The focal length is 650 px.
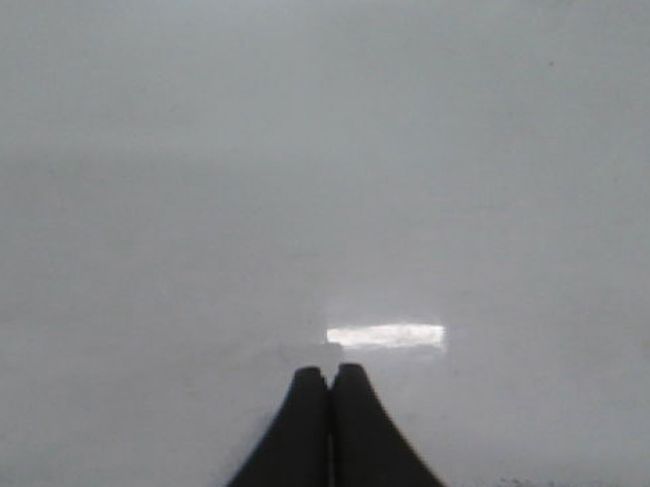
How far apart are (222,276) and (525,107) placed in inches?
3.23

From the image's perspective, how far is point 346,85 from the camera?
0.15 metres

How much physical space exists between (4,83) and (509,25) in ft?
0.39

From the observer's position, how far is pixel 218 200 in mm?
151

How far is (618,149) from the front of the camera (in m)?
0.16

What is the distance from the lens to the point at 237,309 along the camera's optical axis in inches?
5.95

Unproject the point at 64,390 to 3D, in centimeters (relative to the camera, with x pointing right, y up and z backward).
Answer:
(-5.9, -3.3, -14.9)

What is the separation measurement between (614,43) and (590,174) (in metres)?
0.03

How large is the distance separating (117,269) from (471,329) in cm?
8.3

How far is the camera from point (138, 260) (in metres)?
0.15

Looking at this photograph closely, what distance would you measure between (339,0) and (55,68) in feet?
0.22

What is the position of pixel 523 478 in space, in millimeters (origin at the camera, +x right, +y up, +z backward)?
(46, -54, -152)

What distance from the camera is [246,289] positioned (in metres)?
0.15

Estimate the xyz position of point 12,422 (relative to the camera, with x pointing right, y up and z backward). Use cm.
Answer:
(-7.0, -4.0, -14.8)

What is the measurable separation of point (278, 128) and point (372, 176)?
0.03 meters

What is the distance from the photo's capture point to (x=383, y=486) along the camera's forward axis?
7.6 centimetres

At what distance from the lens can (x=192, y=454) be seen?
0.492ft

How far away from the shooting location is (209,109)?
0.15 metres
